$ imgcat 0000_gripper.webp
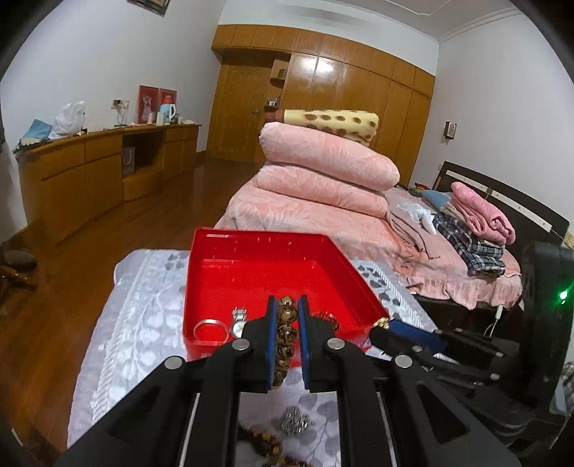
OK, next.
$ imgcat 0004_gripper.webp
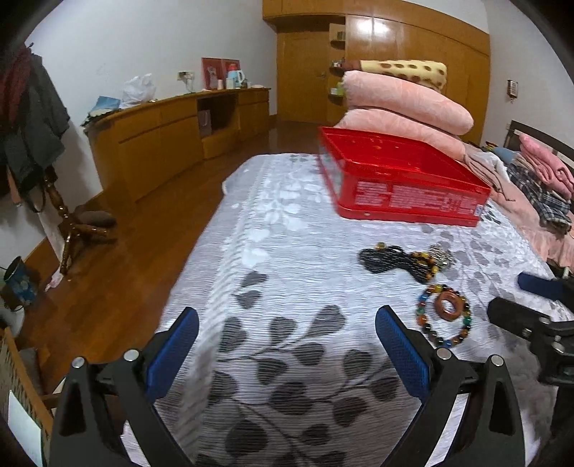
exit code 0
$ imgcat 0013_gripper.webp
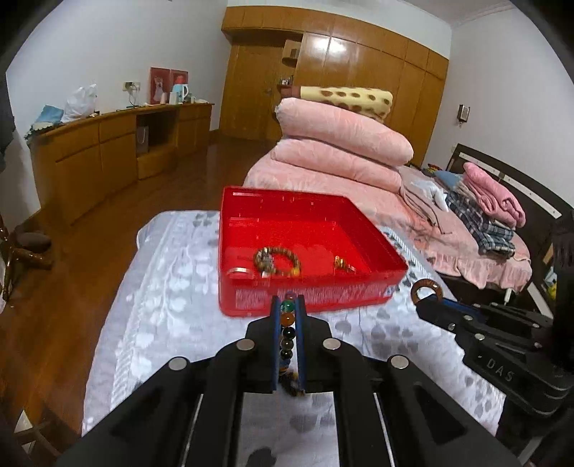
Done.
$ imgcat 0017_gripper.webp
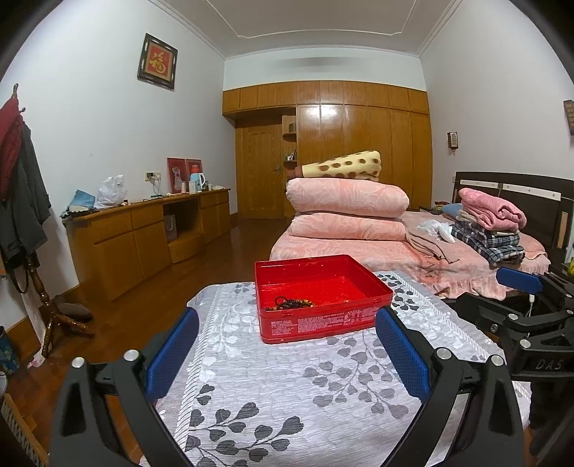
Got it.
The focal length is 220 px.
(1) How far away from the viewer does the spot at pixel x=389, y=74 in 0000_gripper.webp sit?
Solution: around 232.6 centimetres
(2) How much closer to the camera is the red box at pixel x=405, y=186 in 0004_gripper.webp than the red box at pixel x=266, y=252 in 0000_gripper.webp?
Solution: 19.1 centimetres
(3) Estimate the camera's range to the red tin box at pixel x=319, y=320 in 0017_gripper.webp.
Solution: around 34.5 centimetres
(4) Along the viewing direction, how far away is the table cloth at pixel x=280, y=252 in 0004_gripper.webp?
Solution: around 20.2 centimetres
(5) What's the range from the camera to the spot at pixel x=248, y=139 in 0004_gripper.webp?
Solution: around 226.4 centimetres
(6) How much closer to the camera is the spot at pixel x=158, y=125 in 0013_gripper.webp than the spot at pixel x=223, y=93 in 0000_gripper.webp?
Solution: 139.6 centimetres
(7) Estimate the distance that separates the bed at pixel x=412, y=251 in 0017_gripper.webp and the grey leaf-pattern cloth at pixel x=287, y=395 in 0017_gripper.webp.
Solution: around 94.3 centimetres
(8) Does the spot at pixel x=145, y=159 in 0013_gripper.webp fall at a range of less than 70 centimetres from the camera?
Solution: nope
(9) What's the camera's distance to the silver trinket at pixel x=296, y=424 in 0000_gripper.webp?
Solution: around 16.9 centimetres
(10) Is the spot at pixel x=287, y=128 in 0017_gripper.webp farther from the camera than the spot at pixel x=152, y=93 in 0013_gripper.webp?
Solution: yep
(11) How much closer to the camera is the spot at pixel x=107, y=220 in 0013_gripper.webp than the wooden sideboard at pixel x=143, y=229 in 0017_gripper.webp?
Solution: 40.8 centimetres
